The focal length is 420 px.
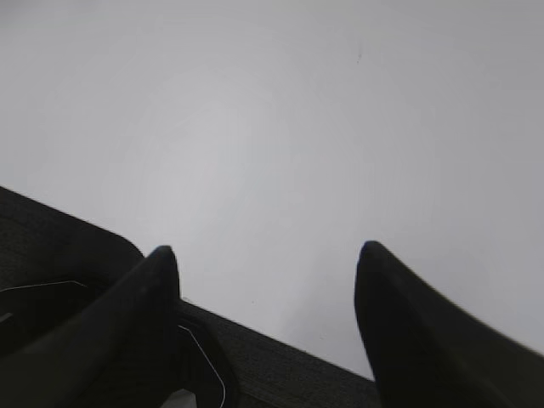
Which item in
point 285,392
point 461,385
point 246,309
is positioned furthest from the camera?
point 285,392

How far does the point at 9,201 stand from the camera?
1017 mm

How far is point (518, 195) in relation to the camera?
31.8cm

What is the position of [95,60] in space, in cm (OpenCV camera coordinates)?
(-14.5, -10.4, 34.1)

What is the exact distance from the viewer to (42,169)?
31.7 cm

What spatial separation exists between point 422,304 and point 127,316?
0.194 feet

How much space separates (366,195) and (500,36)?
7.27 inches

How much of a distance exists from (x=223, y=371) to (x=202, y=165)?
715 millimetres

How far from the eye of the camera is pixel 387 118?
1.093 feet

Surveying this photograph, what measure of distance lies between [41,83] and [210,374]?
700mm

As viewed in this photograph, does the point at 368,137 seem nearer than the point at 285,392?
Yes

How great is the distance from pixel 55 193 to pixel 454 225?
29.7 centimetres

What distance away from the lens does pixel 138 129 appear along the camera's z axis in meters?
0.33

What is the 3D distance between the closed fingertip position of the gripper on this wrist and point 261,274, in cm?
18.2

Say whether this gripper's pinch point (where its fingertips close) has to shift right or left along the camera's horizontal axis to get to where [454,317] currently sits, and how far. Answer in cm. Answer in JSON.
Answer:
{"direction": "right", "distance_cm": 3.6}

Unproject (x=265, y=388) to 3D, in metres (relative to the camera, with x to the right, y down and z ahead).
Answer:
(-0.019, 0.455, 0.953)

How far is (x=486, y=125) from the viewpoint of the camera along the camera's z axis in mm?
333

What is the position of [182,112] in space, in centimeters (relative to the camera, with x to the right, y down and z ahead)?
(-7.3, -6.0, 33.1)

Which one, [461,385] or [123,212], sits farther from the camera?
[123,212]

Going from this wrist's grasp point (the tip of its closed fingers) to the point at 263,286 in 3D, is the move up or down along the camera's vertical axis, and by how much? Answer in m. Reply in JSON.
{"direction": "down", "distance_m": 0.045}

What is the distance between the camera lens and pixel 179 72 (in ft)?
1.12

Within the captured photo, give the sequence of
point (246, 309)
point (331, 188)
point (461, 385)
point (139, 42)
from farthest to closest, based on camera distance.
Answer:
1. point (139, 42)
2. point (331, 188)
3. point (246, 309)
4. point (461, 385)

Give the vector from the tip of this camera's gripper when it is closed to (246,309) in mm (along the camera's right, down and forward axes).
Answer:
(-18, 60, 172)

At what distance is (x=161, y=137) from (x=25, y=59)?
5.18 inches

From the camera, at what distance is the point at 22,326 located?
67.3cm

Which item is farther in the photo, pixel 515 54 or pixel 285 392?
pixel 285 392

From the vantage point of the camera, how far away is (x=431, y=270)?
0.991 ft
